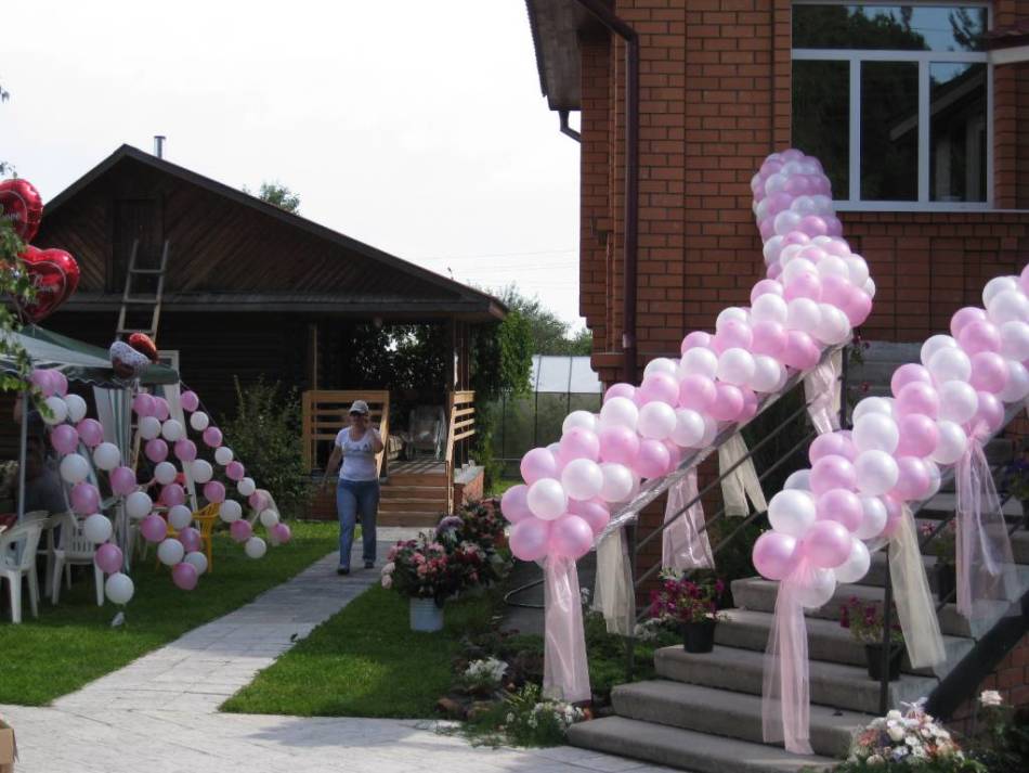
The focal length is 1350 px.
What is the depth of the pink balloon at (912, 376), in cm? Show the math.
Edge pixels: (890, 389), (930, 375)
Actual span ~ 21.0 cm
Apparent span = sqrt((930 - 890)**2 + (389 - 375)**2) = 42 px
Depth = focal length * actual span / apparent span = 1350 * 21.0 / 42 = 675.0 cm
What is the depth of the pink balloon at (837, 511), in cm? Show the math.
Edge pixels: (817, 510), (863, 510)
Actual span ~ 20.2 cm
Apparent span = 863 - 817 = 46 px
Depth = focal length * actual span / apparent span = 1350 * 20.2 / 46 = 592.8 cm
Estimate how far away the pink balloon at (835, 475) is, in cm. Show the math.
Edge pixels: (810, 474), (855, 474)
Actual span ~ 20.4 cm
Apparent span = 855 - 810 = 45 px
Depth = focal length * actual span / apparent span = 1350 * 20.4 / 45 = 612.0 cm
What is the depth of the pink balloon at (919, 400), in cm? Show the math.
Edge pixels: (894, 400), (938, 400)
Actual span ~ 21.4 cm
Apparent span = 938 - 894 = 44 px
Depth = focal length * actual span / apparent span = 1350 * 21.4 / 44 = 656.6 cm
